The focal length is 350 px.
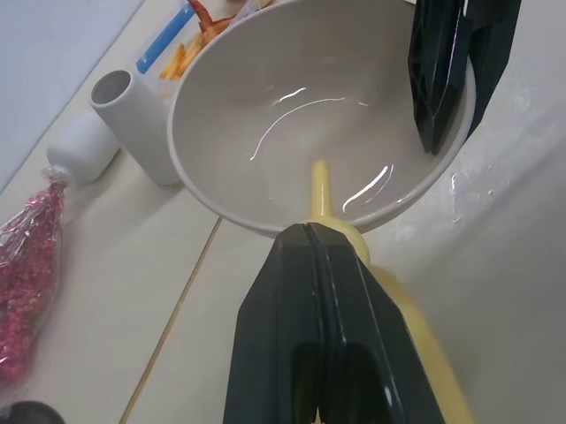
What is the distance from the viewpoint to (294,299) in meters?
0.062

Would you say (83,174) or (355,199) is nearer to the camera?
(355,199)

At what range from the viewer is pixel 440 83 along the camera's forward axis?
123 millimetres

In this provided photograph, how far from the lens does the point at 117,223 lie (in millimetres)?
395

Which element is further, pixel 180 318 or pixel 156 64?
pixel 156 64

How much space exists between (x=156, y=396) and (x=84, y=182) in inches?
11.07

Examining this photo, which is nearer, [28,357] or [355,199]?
[355,199]

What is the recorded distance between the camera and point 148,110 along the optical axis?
13.10 inches

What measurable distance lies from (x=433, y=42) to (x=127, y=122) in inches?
11.38

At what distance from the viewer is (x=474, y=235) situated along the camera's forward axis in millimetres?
240

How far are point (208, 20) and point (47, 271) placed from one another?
35.5cm

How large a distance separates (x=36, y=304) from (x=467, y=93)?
0.407 meters

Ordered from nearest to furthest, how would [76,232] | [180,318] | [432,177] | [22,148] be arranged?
[432,177] → [180,318] → [76,232] → [22,148]

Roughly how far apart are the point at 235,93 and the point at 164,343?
0.229 m

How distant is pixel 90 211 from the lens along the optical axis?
41.9 centimetres

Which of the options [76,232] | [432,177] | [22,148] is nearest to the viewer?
[432,177]

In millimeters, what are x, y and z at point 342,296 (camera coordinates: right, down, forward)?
(11, 15, 61)

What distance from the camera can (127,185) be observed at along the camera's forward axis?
0.419 meters

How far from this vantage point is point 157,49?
0.465 metres

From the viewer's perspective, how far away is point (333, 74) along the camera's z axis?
0.185 metres

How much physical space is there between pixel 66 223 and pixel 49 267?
0.078 m

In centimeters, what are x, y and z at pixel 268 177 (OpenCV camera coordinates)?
(-0.7, -1.9, 18.2)

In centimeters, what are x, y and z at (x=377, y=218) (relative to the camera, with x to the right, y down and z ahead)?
(3.2, 0.2, 11.6)
